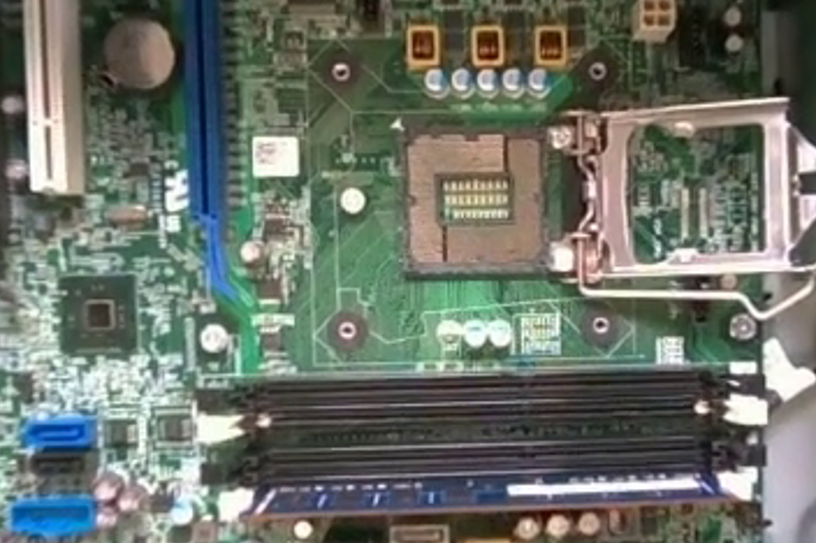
[request] 64 millimetres wide hole, the open processor socket pass or not
True or false?
[reply] True
[request] how far away is the long bluish strip from the camera in this shot
[reply] 252 millimetres
[request] What's the depth of the open processor socket in this frame?
[reply] 268 millimetres
[request] If you stretched a string from the long bluish strip near column 487, row 495 straight to the open processor socket near column 464, row 198, how long would it be?
[reply] 86 millimetres
